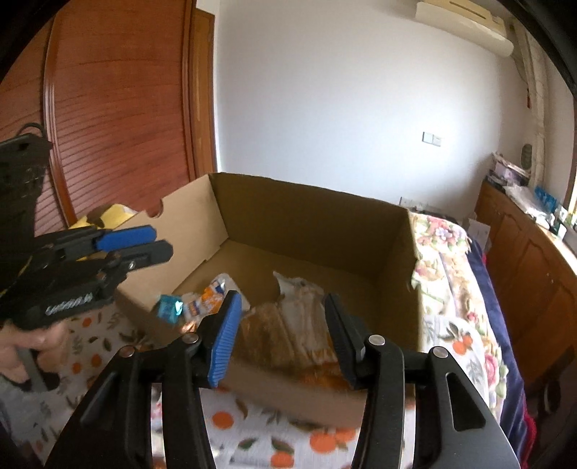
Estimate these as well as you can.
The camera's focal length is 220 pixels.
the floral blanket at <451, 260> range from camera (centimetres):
74.9
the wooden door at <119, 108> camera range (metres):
0.549
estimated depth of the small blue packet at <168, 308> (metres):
0.248
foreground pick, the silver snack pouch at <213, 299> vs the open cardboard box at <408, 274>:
open cardboard box
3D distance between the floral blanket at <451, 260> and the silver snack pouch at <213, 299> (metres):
0.946
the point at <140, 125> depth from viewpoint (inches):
26.8
